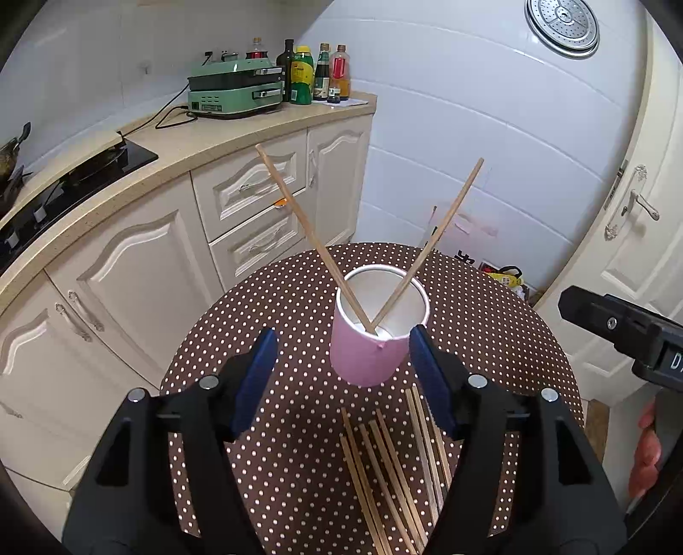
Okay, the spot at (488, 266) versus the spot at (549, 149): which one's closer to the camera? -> the spot at (549, 149)
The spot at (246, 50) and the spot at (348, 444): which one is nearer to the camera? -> the spot at (348, 444)
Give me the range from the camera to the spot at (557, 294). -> 25 inches
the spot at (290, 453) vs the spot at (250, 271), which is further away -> the spot at (250, 271)
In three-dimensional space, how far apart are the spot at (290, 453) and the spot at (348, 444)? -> 2 inches
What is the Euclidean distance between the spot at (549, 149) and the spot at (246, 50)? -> 50 inches
